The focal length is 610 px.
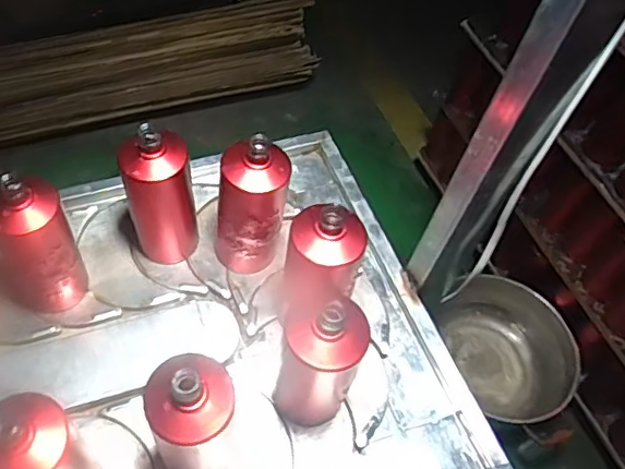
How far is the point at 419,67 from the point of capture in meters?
1.99

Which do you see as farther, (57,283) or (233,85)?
(233,85)

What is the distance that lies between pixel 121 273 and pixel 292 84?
49.10 inches

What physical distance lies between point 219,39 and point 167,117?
0.28 meters

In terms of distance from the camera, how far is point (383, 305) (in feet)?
2.71

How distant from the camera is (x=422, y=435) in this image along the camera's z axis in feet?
2.41

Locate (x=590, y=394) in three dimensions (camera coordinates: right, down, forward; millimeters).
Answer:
(599, 346, 1427)

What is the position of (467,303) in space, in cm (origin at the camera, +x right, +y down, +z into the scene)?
(36.8, 16.5, 154.0)

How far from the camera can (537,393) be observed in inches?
58.75

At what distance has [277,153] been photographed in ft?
2.31

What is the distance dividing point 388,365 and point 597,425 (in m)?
0.88

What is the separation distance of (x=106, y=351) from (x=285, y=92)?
4.446ft

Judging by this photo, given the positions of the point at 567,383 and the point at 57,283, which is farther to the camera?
the point at 567,383

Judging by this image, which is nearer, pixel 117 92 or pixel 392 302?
pixel 392 302

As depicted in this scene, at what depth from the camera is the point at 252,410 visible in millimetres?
718

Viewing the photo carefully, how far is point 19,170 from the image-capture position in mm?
1748

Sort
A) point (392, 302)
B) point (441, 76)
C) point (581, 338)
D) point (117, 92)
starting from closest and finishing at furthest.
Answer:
1. point (392, 302)
2. point (581, 338)
3. point (117, 92)
4. point (441, 76)

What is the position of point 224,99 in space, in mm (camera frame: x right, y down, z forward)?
(-276, -416, 1846)

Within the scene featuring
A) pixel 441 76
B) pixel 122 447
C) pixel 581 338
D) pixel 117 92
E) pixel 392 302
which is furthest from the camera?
pixel 441 76

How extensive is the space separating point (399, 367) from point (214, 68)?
4.018 feet

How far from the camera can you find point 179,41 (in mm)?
1654

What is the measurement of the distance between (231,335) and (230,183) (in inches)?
7.72

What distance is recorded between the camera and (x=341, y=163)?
93.1cm
